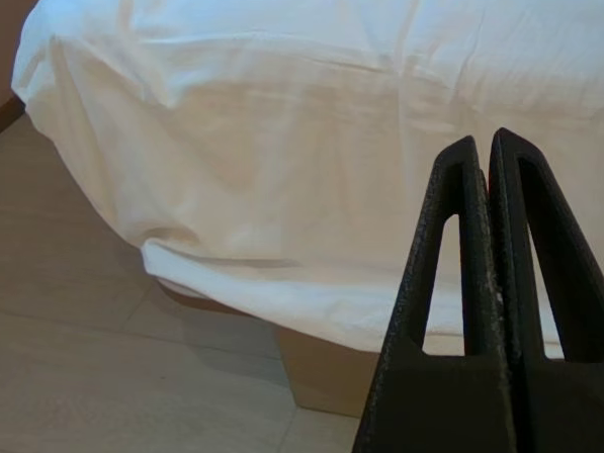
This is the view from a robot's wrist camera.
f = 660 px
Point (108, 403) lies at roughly 95 centimetres from the camera.
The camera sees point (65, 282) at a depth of 114 centimetres.
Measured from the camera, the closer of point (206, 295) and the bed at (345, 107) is the bed at (345, 107).
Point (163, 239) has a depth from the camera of 65 centimetres.
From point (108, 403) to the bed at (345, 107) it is 63 centimetres.
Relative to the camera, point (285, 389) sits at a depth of 91 centimetres.
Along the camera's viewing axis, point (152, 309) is 107 centimetres out.
